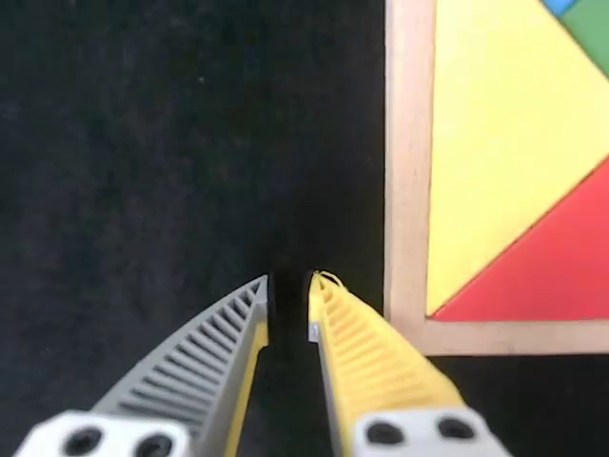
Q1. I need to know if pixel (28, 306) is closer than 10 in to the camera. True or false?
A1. true

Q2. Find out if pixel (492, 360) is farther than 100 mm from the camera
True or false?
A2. true

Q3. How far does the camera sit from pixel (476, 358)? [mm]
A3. 137 mm

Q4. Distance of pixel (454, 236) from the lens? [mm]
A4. 126 mm

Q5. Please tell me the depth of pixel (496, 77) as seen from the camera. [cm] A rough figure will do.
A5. 12 cm

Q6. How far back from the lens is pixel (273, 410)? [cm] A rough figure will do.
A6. 14 cm

